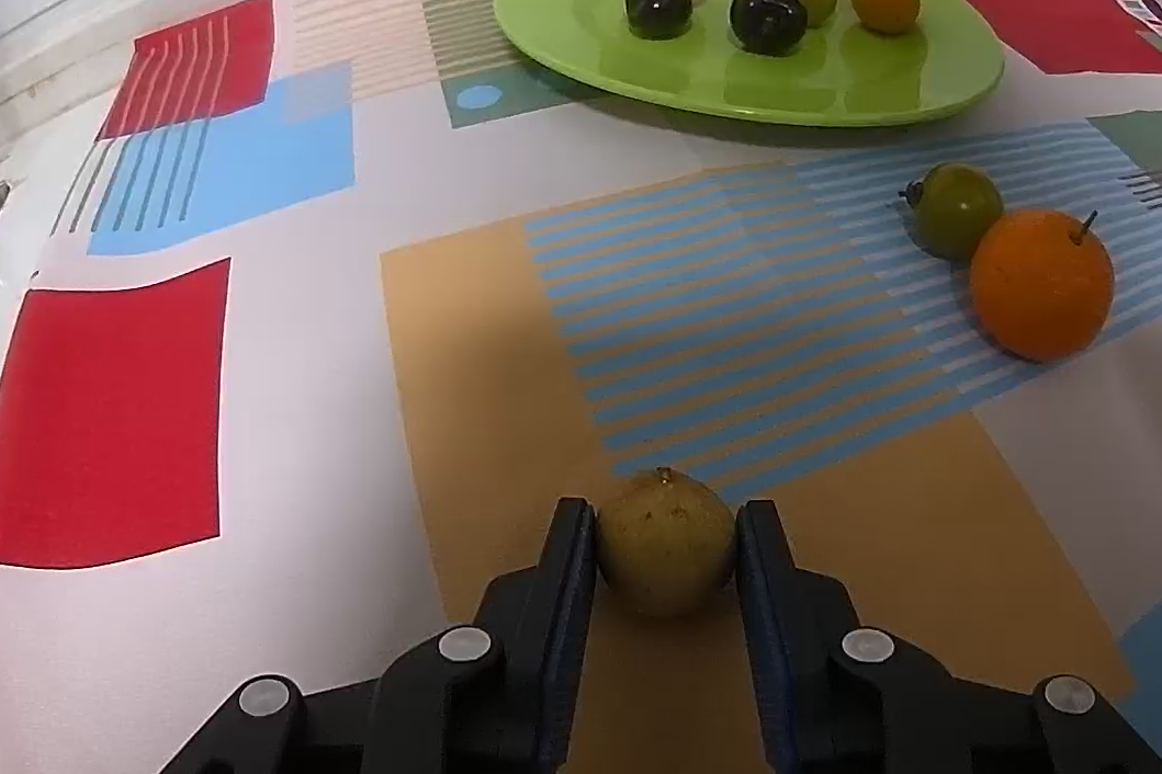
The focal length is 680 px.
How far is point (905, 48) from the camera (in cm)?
25.9
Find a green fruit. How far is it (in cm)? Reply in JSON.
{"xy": [956, 200], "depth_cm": 17.3}
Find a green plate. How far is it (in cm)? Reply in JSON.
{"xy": [560, 2], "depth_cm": 25.6}
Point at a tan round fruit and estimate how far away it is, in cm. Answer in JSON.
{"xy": [663, 526], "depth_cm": 10.9}
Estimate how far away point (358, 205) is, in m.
0.193
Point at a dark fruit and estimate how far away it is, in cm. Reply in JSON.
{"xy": [767, 16], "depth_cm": 23.4}
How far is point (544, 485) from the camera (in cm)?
13.9
